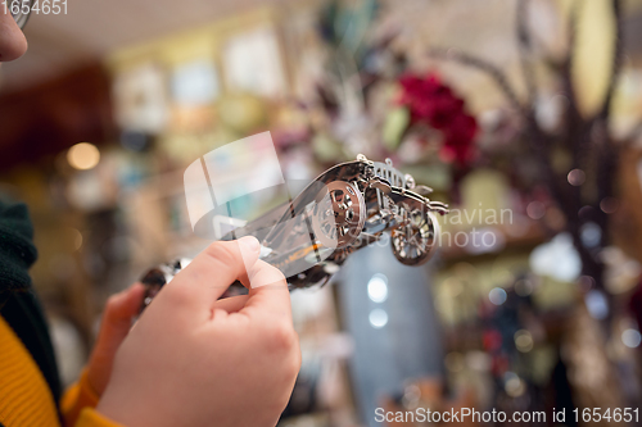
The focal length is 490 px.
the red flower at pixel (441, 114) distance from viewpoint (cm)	51.4
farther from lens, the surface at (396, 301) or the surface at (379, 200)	surface at (396, 301)
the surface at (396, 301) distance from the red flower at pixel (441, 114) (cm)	20.8
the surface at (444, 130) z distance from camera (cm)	51.5
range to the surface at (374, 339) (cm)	53.6
